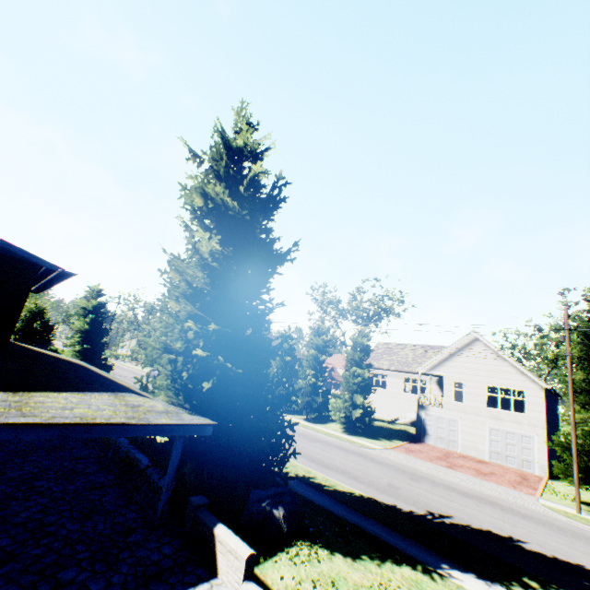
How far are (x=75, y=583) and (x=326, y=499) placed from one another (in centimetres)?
894

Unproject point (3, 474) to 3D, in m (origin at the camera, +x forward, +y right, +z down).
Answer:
(9.88, -9.77, 6.00)

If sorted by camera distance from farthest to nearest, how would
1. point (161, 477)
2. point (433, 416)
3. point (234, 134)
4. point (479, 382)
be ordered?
1. point (433, 416)
2. point (479, 382)
3. point (234, 134)
4. point (161, 477)

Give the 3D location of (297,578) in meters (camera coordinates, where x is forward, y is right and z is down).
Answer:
(7.46, 0.06, 7.17)

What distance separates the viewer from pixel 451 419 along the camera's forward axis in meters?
28.1

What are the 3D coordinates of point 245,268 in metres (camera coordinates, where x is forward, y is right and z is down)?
(12.27, -2.05, -1.09)

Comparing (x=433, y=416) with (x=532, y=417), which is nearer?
(x=532, y=417)

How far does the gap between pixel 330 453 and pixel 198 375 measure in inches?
551

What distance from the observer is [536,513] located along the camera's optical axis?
15539 mm

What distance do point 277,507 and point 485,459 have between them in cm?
2466

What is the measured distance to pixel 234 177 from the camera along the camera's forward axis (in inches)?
461

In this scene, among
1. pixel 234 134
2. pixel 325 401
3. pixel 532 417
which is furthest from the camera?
pixel 325 401

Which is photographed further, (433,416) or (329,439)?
(433,416)

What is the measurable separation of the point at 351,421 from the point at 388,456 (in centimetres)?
714

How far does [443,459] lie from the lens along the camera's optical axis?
79.7 ft

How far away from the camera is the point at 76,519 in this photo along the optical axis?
8156 mm

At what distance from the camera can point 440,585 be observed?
26.6 feet

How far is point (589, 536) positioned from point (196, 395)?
1897cm

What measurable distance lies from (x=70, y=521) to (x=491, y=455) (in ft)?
97.6

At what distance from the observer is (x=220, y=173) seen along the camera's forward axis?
1029cm

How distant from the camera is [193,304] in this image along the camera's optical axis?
1145 centimetres

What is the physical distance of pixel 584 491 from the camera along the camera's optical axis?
2100 cm

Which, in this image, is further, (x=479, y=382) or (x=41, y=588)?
(x=479, y=382)
